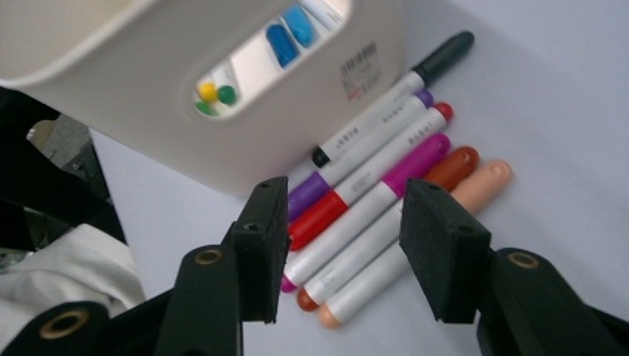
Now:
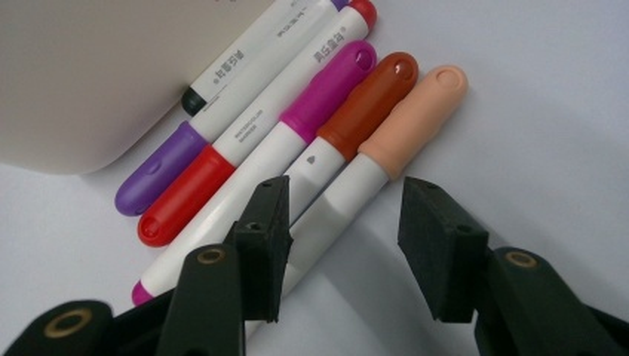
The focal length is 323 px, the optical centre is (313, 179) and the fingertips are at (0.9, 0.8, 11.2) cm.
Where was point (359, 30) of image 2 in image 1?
[440, 125]
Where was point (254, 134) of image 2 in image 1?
[363, 187]
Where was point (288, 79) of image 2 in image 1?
[389, 153]
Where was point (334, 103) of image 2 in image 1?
[419, 174]
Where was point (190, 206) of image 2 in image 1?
[315, 229]
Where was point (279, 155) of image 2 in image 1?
[379, 203]
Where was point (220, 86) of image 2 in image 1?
[340, 150]
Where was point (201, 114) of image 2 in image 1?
[326, 168]
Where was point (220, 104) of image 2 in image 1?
[340, 163]
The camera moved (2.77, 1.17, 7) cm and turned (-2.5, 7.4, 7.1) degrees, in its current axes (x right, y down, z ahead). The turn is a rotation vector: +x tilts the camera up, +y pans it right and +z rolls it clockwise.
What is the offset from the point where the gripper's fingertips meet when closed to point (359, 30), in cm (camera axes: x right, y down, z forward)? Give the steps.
Same point in image 1: (440, 125)
Lens distortion: small
With the camera's turn undone = (440, 125) rotated by (2.5, -7.4, -7.1) degrees = (387, 101)
Parallax in y = 101 - 30 = 71 px
Pixels from centre = 101 - 179 = -78 px
Depth = (focal length × move down - pixels from centre × move ahead) / parallax = (323 × 1.17 - (-78) × 7) / 71 = (377.91 - (-546)) / 71 = 923.91 / 71 = 13.0 cm
Right of the camera = (x - centre x) × depth / focal length = (359 - 313) × 13.0 / 323 = 1.9 cm
Down from the camera = (y - centre y) × depth / focal length = (30 - 179) × 13.0 / 323 = -6.0 cm
From the fingertips = (right, down, depth) - fingertips = (1.9, -6.0, 13.0) - (0.9, 0.8, 11.2) = (1.0, -6.8, 1.8) cm
Is that point where the fingertips would close? no
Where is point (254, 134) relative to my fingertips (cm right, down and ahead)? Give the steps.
Same point in image 1: (363, 187)
Lens distortion: small
With the camera's turn undone = (363, 187) rotated by (2.5, -7.4, -7.1) degrees = (321, 169)
Parallax in x = 321 - 254 = 67 px
Pixels from centre = 321 - 313 = 8 px
Depth = (focal length × move right - pixels from centre × move ahead) / parallax = (323 × 2.77 - 8 × 7) / 67 = (894.71 - 56) / 67 = 838.71 / 67 = 12.5 cm
Right of the camera = (x - centre x) × depth / focal length = (254 - 313) × 12.5 / 323 = -2.3 cm
Down from the camera = (y - centre y) × depth / focal length = (134 - 179) × 12.5 / 323 = -1.7 cm
From the fingertips = (right, down, depth) - fingertips = (-2.3, -1.7, 12.5) - (0.9, 0.8, 11.2) = (-3.2, -2.5, 1.3) cm
Is that point where the fingertips would close? no
